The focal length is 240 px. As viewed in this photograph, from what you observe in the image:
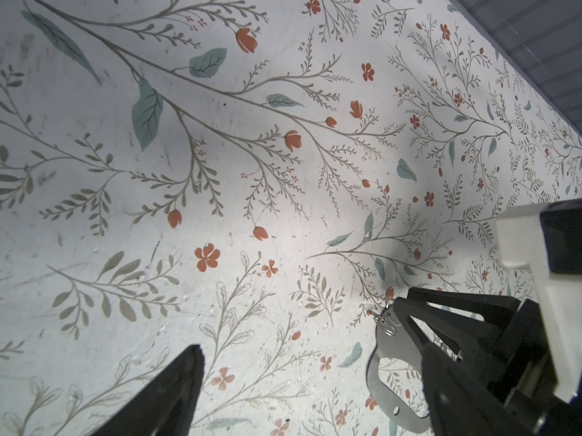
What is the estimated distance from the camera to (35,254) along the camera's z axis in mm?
139

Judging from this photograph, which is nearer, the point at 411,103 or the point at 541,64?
the point at 411,103

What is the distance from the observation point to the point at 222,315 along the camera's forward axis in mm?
174

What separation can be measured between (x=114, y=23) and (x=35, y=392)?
195mm

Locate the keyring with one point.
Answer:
(382, 349)

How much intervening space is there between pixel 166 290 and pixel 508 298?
23.8 cm

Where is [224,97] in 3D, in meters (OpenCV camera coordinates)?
(-0.046, -0.080, 0.179)

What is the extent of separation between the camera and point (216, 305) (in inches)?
6.83

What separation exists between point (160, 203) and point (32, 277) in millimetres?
68

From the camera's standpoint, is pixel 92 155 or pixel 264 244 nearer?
pixel 92 155

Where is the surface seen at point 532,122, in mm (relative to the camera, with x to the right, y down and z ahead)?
(400, -148, 372)

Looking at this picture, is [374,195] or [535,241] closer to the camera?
[535,241]

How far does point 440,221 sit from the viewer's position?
0.890 ft

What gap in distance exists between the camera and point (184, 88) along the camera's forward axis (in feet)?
0.554

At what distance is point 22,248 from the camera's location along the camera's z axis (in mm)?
137

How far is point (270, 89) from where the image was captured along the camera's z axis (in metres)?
0.193

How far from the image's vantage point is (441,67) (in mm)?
279

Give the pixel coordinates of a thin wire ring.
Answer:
(386,325)

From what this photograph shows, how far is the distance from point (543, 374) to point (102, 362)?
24.8 cm
